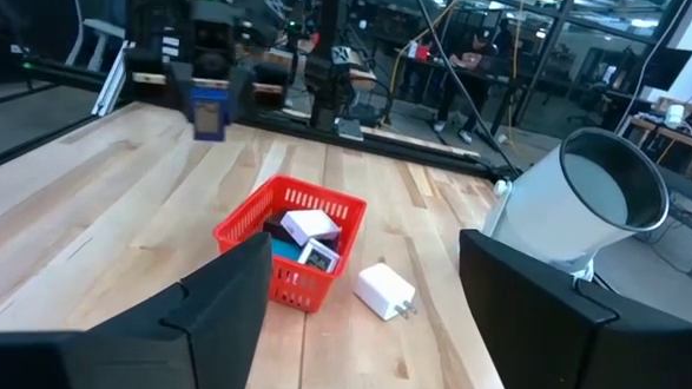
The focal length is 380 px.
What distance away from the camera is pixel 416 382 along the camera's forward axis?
1.001 ft

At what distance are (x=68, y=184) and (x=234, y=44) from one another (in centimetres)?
24.6

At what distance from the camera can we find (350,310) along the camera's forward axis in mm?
358

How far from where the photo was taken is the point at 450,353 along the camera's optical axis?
34.3 centimetres

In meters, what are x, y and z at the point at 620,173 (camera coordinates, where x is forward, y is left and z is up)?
(0.395, -0.281, 0.021)

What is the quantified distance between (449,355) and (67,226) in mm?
375

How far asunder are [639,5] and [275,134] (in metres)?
4.740

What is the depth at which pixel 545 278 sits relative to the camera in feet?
0.246

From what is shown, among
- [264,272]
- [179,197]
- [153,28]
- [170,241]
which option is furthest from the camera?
[153,28]

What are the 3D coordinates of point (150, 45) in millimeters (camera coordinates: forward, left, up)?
(671, 352, 268)

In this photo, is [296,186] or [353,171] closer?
[296,186]

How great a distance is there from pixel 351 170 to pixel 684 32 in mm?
4497

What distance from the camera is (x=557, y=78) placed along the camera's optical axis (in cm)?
415.3

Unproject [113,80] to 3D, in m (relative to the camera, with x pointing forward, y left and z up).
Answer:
(0.634, 0.396, 0.194)

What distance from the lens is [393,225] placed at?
527 mm

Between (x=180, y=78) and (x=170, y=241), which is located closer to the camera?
(x=170, y=241)

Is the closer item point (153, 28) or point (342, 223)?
point (342, 223)

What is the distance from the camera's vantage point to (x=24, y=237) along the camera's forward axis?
332 millimetres

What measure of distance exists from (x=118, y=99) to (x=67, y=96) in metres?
0.085

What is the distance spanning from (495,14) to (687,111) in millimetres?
1875

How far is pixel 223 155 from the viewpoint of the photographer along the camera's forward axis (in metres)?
0.592

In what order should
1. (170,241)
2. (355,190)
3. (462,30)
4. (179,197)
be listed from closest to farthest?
(170,241) → (179,197) → (355,190) → (462,30)

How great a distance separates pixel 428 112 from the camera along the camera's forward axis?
4216 mm
